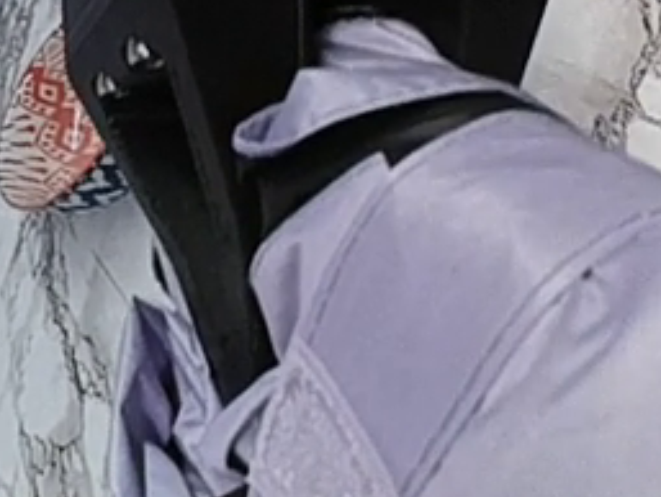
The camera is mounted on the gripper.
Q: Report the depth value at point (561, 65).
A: About 29.3 centimetres from the camera.
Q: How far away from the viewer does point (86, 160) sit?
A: Approximately 39.9 centimetres.
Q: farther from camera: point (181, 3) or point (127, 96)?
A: Farther: point (127, 96)
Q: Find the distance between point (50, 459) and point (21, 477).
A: About 2.7 centimetres apart.
